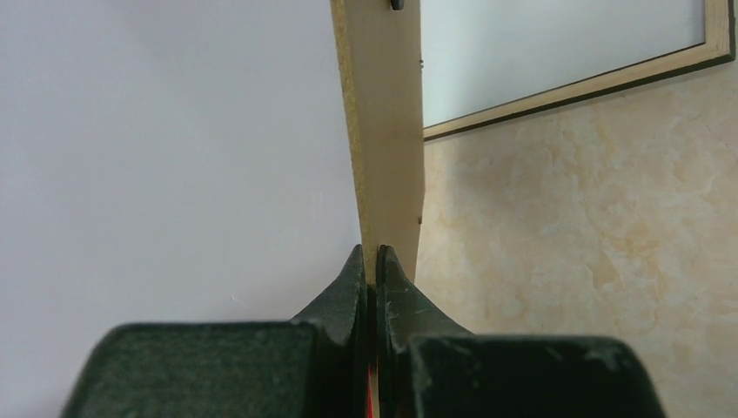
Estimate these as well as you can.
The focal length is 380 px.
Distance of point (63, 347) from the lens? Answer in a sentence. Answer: It's 532 millimetres away.
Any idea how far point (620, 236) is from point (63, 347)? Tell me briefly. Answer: Just about 739 millimetres.
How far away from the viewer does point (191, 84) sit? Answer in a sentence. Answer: I'd say 619 millimetres.
